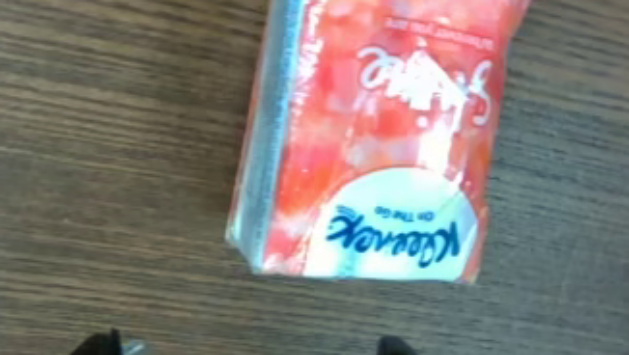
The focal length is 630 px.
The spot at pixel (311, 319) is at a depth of 16.2 cm.
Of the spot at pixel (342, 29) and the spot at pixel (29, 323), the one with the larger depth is the spot at pixel (29, 323).
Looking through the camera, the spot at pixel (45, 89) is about 13.2 cm away.
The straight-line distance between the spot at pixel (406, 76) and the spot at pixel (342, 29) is 1.5 cm.
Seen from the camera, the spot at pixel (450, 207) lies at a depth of 13.1 cm.
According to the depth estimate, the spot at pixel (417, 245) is 13.0 cm from the camera.
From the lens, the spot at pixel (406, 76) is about 12.1 cm away.
